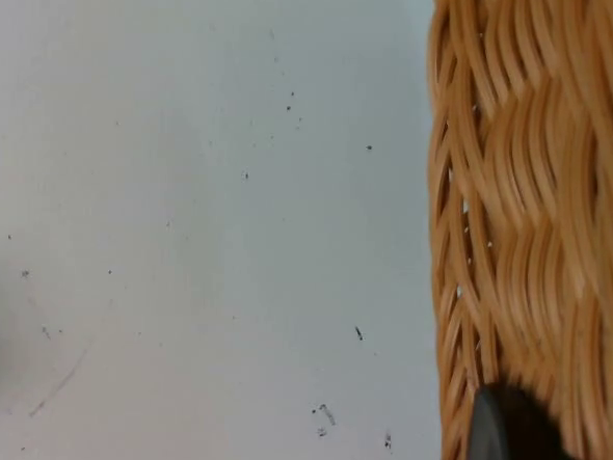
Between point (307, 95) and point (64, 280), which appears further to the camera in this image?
point (307, 95)

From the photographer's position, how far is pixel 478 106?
0.131 m

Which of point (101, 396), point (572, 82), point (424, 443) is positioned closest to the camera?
point (572, 82)

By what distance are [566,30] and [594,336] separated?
0.162 feet

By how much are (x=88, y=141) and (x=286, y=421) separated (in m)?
0.158

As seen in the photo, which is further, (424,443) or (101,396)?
(424,443)

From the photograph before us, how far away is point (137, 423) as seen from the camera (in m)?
0.273

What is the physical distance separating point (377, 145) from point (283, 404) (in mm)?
153

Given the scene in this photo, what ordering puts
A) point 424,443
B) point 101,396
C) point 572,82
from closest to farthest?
point 572,82 → point 101,396 → point 424,443

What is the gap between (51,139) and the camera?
28.4cm

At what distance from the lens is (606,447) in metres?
0.088

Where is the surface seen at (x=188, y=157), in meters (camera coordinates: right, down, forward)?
(-0.057, -0.035, 0.310)

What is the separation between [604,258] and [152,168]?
24.0 centimetres

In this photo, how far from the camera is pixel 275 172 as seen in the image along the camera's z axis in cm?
32.9

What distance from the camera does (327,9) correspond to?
36.7 cm

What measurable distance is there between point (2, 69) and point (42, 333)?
0.380 ft

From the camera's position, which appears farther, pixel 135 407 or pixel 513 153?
pixel 135 407

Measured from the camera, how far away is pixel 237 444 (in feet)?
0.949

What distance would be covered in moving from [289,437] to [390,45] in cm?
23.1

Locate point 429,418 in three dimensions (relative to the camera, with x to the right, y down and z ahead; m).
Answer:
(0.065, 0.100, 0.336)

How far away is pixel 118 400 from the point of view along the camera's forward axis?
0.272m

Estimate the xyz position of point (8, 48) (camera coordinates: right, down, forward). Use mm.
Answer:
(-130, -79, 284)

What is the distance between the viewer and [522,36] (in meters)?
0.118
